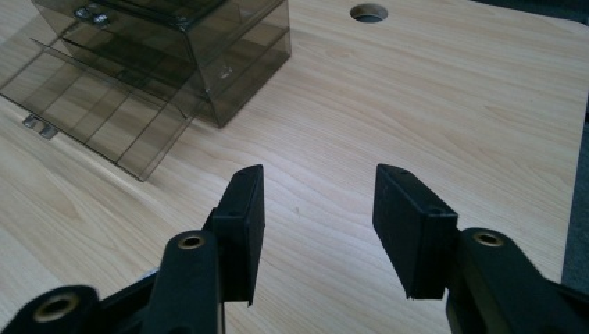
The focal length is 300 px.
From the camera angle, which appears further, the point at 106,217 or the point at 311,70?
the point at 311,70

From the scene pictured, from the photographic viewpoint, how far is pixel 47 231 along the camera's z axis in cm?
24.5

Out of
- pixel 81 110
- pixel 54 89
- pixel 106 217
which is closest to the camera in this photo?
pixel 106 217

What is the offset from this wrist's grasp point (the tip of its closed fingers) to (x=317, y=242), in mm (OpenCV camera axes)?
(9, 51, 115)

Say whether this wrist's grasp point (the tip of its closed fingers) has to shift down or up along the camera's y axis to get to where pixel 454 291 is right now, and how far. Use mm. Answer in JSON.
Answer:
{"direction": "down", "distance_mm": 23}

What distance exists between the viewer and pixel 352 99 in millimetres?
311

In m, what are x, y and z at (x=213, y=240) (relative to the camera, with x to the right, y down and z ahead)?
(-0.018, 0.017, 0.069)

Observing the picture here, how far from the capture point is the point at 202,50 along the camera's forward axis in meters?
0.233

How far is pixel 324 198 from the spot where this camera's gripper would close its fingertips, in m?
0.139

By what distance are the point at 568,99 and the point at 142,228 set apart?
41.2 centimetres

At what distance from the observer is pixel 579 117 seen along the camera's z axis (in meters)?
0.282

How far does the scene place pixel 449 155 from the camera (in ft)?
0.874

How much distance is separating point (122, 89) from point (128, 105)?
0.090 feet

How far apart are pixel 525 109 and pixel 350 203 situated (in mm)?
204

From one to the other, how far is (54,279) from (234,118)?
0.638 ft

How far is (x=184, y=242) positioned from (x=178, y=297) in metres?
0.017

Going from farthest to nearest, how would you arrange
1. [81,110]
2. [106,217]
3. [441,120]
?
[81,110]
[441,120]
[106,217]

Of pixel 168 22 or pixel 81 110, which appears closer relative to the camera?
pixel 168 22

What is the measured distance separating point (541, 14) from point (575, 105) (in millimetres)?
185

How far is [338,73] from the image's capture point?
336 mm

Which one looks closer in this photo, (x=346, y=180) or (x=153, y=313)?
(x=153, y=313)

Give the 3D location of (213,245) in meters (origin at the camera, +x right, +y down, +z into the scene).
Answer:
(-0.018, 0.018, 0.067)

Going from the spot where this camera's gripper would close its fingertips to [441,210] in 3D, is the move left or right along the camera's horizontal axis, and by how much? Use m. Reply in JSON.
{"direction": "right", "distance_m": 0.026}

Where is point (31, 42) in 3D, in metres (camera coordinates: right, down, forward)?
(-0.294, -0.139, 0.336)

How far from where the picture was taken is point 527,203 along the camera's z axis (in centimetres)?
23.7

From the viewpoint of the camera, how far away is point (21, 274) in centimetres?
22.6

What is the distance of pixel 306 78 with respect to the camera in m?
0.334
